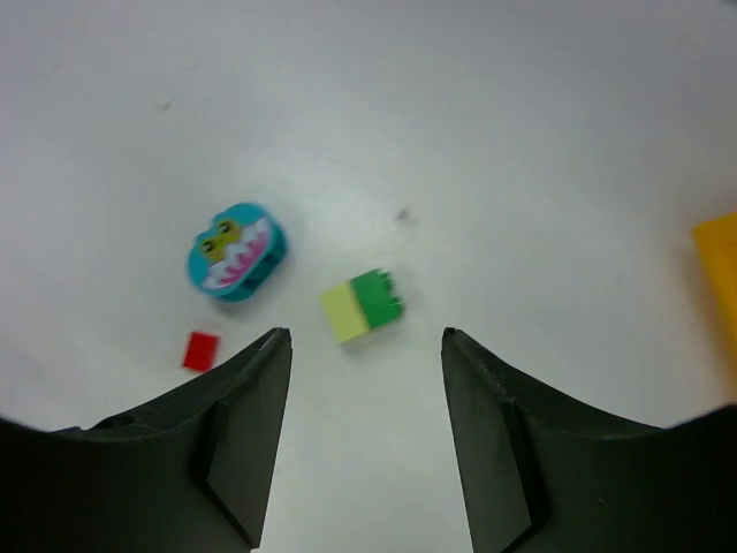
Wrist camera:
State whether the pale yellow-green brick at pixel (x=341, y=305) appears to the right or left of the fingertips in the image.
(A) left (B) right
(A) left
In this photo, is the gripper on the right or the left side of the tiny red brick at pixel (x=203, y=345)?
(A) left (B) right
(B) right
